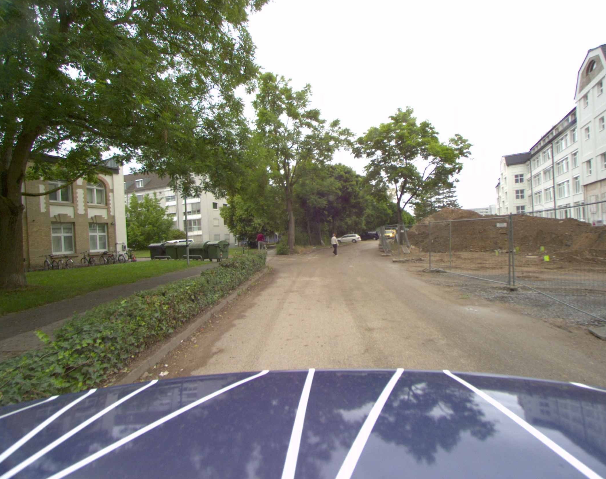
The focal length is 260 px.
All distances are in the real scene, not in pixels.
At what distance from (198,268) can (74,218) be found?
12.4 m

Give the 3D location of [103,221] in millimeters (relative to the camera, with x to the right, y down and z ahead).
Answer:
(-15599, -1366, 21115)

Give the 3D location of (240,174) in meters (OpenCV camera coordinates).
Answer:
(-1.65, -1.73, 7.06)

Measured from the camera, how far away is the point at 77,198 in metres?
19.7

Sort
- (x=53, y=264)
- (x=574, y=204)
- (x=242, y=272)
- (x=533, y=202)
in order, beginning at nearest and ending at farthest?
(x=242, y=272) < (x=53, y=264) < (x=574, y=204) < (x=533, y=202)

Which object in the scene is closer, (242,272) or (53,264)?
(242,272)

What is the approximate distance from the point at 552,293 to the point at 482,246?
1029 cm

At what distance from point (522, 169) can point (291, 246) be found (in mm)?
71499

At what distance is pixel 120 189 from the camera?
2219cm

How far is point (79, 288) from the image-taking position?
928 centimetres

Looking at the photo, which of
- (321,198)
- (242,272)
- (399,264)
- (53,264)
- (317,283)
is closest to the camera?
(242,272)

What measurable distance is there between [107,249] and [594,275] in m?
28.5

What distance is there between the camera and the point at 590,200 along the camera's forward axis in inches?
1178

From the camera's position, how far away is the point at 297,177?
19.5 metres

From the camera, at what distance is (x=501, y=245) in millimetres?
15519

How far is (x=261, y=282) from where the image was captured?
987 centimetres

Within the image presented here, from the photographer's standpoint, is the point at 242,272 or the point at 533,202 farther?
the point at 533,202

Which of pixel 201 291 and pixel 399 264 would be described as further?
pixel 399 264

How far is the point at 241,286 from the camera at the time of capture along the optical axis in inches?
315

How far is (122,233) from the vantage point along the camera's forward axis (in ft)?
72.8

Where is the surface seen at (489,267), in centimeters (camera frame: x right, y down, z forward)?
(794, 122, 1087)

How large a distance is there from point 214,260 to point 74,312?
11511mm

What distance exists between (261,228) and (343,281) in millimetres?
26170
